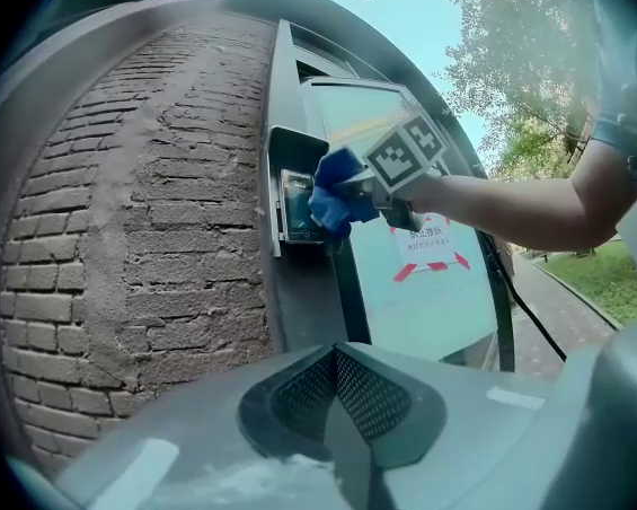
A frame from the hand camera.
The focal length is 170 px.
Between the spot at (458, 341) and the spot at (276, 245), the more distant from the lens is the spot at (458, 341).
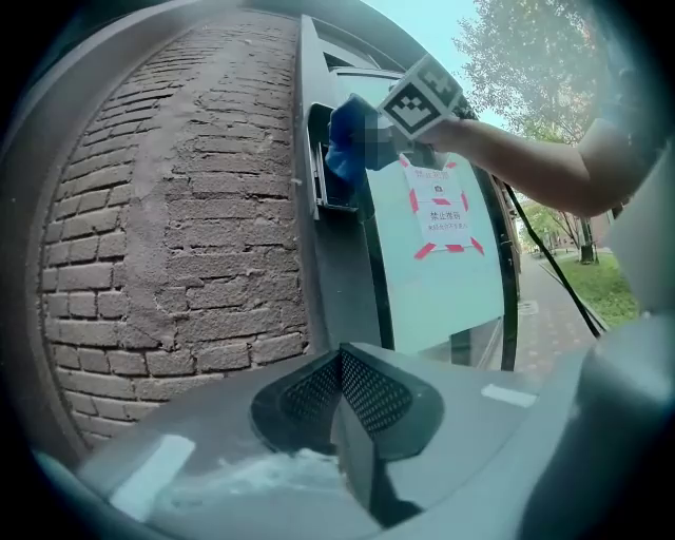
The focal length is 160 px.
Between the spot at (229, 156) and the spot at (436, 250), the more distant from the lens is the spot at (436, 250).
